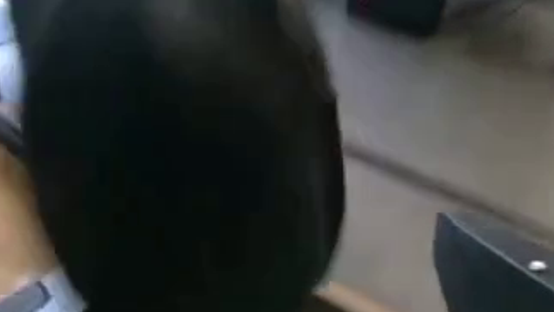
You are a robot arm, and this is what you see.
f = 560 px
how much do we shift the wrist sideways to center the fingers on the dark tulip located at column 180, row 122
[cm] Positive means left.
2.0
